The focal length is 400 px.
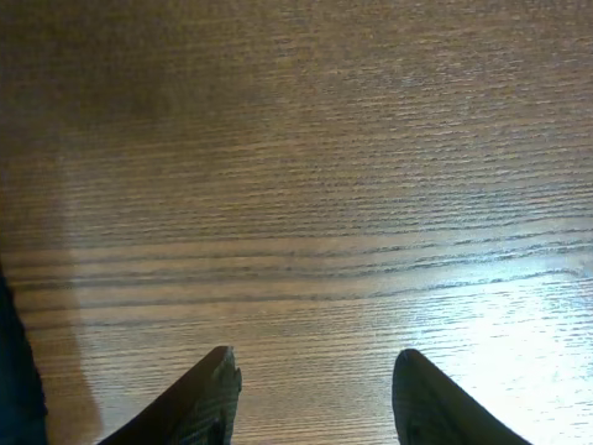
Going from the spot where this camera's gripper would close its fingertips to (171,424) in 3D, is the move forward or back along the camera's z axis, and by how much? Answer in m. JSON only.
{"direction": "back", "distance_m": 0.035}

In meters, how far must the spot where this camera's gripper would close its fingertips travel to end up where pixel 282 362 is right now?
0.095

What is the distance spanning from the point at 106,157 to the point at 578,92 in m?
0.191

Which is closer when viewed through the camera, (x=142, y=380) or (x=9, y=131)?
(x=9, y=131)

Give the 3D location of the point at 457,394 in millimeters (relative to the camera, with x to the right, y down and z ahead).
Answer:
(28, 30, 68)

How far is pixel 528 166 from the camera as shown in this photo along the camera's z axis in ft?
0.524

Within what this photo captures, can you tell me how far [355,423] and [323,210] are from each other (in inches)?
4.13

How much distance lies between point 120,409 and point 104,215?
0.094m

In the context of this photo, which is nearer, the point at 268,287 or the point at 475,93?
the point at 475,93

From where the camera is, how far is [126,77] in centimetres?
15.9

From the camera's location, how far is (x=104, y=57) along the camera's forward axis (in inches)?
6.19

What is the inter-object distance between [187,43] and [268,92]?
0.036 meters

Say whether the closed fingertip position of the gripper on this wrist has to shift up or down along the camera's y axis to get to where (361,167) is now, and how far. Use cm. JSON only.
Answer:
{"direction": "up", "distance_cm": 5.7}

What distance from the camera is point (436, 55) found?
5.97 inches

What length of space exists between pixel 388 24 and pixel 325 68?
2.9cm

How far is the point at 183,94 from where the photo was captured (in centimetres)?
15.9

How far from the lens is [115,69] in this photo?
0.158 m

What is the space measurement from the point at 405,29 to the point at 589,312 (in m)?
0.147

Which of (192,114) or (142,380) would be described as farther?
(142,380)

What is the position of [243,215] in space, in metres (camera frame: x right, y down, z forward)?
(-0.022, -0.003, 0.169)

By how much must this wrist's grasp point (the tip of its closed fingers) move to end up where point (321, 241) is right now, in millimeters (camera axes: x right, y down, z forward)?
(7, -26, 75)

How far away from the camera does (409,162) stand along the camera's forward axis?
0.529 feet

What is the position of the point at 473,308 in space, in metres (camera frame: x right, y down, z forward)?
(0.079, 0.038, 0.174)

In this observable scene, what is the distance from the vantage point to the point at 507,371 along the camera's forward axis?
0.181 metres

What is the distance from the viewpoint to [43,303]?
0.182 metres
